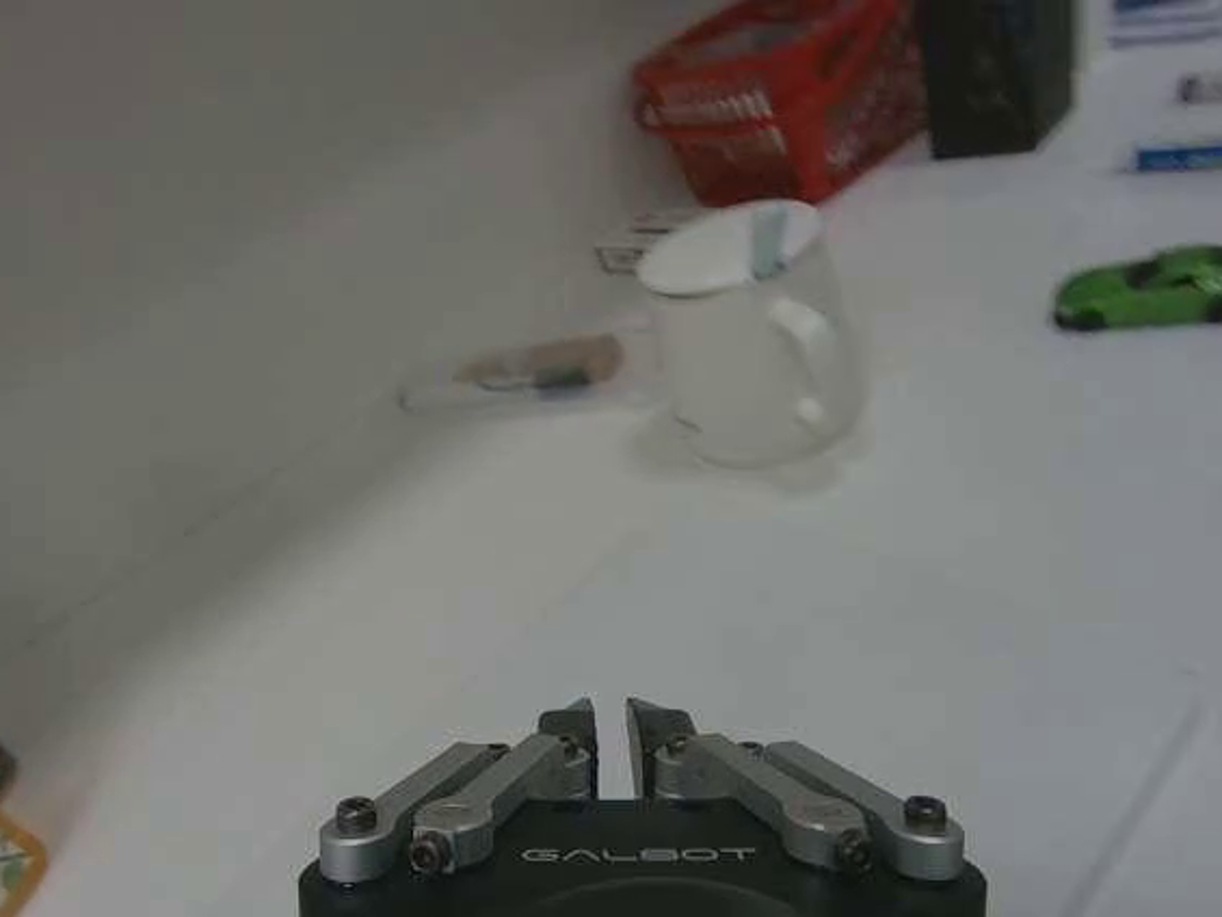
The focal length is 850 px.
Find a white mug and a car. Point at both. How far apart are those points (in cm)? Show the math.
White mug: at (749, 331), depth ≈ 36.0 cm
Car: at (1153, 286), depth ≈ 37.3 cm
Offset across the image ≈ 18.4 cm
Depth offset = 37.3 − 36.0 = 1.3 cm
Total distance = √(offset across the image² + depth offset²) = √(18.4² + 1.3²) = 18.4 cm
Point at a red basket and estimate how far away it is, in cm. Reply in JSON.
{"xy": [792, 94], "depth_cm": 55.9}
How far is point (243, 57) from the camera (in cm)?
50.8
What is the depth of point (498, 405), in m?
0.539
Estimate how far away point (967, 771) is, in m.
0.246
